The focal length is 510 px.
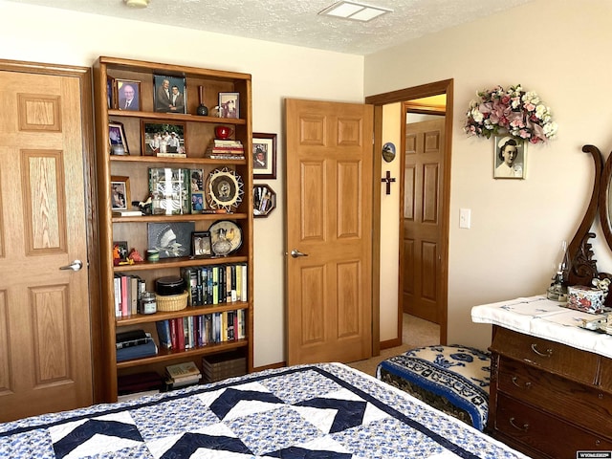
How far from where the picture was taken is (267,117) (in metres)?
3.81

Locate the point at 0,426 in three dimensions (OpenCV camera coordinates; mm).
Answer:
(-1020, 656, 1690)

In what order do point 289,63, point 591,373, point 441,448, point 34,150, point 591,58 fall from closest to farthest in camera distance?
point 441,448 → point 591,373 → point 591,58 → point 34,150 → point 289,63

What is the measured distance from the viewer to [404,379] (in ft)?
9.59

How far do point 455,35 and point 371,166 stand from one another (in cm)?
119

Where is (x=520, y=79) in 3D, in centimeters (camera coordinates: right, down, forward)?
(126, -88, 296)

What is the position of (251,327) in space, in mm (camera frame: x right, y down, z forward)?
(-374, 679, 3508)

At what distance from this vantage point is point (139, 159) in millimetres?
3086

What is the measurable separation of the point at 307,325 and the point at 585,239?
2.06m

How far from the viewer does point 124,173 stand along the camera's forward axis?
329 centimetres

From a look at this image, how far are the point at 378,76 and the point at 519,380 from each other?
2622 millimetres

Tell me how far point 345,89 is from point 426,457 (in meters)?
3.28

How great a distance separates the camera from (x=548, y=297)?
2.64m

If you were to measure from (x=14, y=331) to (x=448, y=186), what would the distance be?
9.48 feet

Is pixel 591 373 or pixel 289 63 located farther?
pixel 289 63

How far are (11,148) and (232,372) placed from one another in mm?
1986

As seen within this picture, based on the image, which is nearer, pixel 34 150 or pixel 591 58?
pixel 591 58

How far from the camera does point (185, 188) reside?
340 centimetres

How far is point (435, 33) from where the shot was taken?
11.5 ft

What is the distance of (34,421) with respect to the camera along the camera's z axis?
171 centimetres

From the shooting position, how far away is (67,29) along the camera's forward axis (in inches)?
122

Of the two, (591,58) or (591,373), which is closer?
(591,373)

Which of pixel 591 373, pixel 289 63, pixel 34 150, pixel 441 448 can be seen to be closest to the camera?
pixel 441 448
